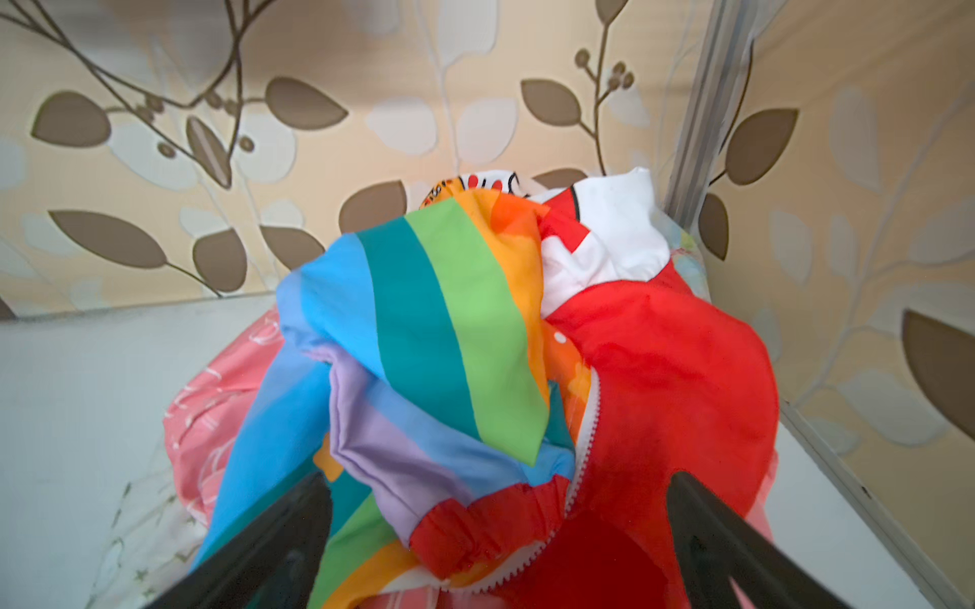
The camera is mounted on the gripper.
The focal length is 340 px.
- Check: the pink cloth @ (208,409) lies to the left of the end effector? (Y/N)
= Y
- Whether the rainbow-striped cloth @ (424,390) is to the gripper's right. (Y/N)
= N
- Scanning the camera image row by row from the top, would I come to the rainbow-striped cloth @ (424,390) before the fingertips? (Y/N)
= Y
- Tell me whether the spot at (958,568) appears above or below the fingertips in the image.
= below
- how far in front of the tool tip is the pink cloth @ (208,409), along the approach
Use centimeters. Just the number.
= 10.7
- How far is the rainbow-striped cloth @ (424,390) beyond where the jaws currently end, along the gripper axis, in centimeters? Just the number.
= 5.3
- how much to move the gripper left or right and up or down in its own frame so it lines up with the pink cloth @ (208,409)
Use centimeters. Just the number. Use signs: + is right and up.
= (-18.3, -7.3)
